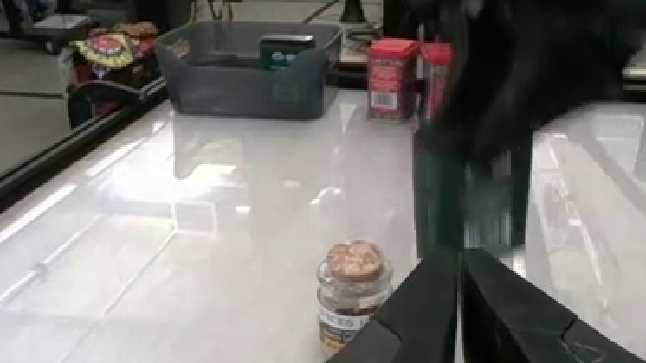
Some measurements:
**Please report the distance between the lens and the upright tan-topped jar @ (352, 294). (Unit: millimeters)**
280 millimetres

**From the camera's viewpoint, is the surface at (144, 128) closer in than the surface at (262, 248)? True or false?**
False

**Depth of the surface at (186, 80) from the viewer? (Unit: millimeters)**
643 millimetres

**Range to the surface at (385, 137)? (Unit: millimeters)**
589 millimetres

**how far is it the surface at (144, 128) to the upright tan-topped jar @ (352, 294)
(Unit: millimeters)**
422 millimetres

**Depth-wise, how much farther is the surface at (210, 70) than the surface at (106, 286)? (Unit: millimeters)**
245 millimetres

